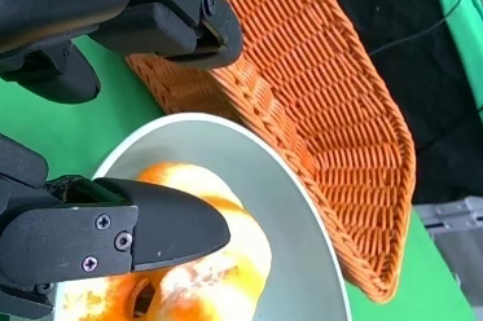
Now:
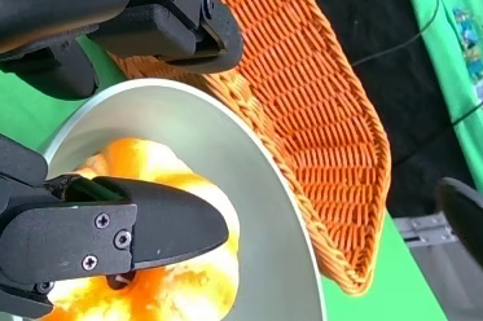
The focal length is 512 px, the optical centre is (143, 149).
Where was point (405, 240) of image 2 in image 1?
[429, 227]
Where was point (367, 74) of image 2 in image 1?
[389, 61]
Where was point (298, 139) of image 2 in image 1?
[321, 139]
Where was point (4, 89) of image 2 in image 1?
[30, 112]
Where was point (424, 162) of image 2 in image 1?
[447, 148]
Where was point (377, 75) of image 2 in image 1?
[400, 62]
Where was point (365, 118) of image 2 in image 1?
[389, 118]
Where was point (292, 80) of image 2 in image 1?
[314, 82]
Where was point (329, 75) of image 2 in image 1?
[352, 76]
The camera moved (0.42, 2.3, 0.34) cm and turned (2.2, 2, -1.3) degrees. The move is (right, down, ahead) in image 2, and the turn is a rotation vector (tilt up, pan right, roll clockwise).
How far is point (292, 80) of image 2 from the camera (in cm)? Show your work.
In image 1: (314, 82)
Lens distortion: small
With the camera's turn undone = (314, 82) rotated by (-2.2, -2, 1.3) degrees = (295, 106)
Shift in y = 106 - 80 = 26 px
Pixels from centre = 106 - 149 = -43 px
Depth = (focal length × move down - pixels from centre × move ahead) / shift = (512 × 2.3 - (-43) × 0.34) / 26 = (1177.6 - (-14.62)) / 26 = 1192.22 / 26 = 45.9 cm
